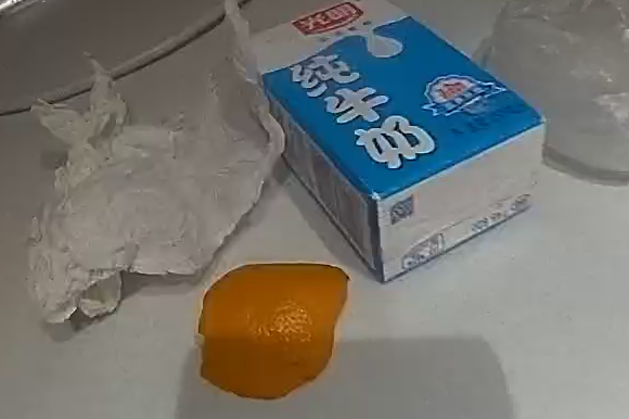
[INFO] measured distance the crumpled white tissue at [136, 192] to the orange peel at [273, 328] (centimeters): 7
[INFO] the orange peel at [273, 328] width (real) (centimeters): 4
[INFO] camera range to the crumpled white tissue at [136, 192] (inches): 9
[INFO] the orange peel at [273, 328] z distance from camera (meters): 0.19
